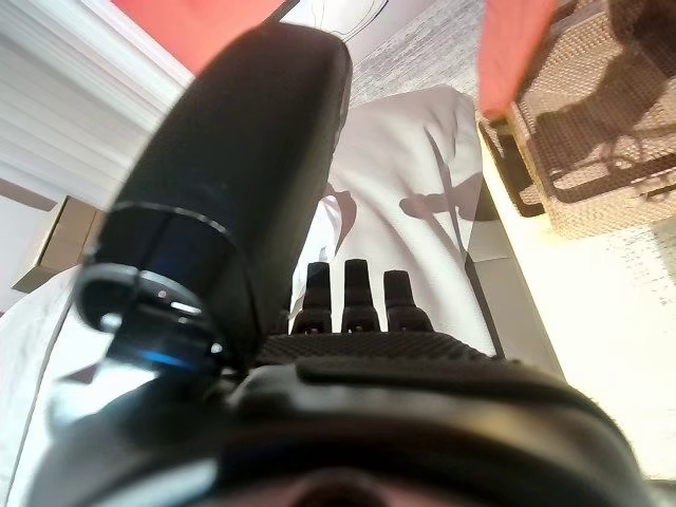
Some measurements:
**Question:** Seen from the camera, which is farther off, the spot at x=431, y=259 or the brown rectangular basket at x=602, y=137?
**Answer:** brown rectangular basket at x=602, y=137

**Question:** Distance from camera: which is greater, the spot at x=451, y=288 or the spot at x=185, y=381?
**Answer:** spot at x=451, y=288

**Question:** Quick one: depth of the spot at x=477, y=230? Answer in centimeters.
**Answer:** 51.3

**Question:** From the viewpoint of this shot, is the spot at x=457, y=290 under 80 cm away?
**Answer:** Yes.

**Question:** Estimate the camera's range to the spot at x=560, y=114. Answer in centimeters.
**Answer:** 59.2

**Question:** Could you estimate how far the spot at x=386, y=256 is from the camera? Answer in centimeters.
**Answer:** 42.2

